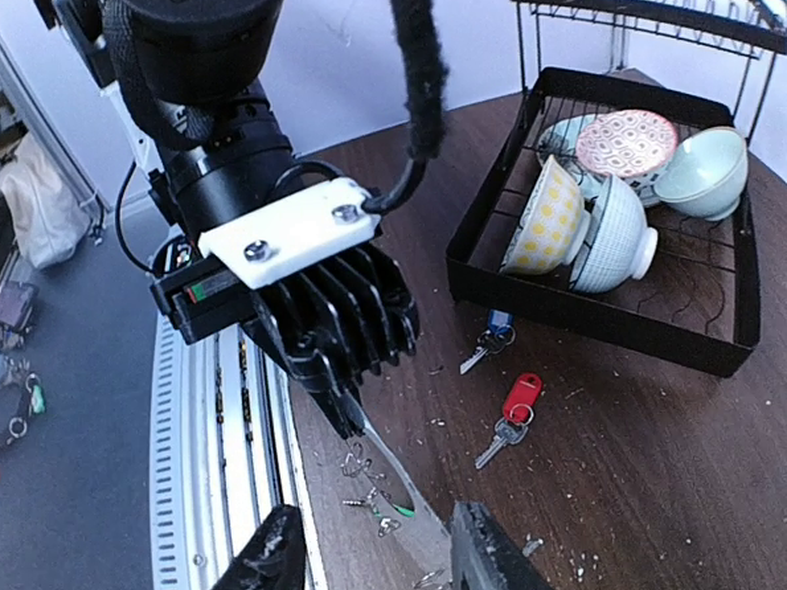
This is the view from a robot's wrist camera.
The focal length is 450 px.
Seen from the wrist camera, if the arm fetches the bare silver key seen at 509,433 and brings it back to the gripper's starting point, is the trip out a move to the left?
no
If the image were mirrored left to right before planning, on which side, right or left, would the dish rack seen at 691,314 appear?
left
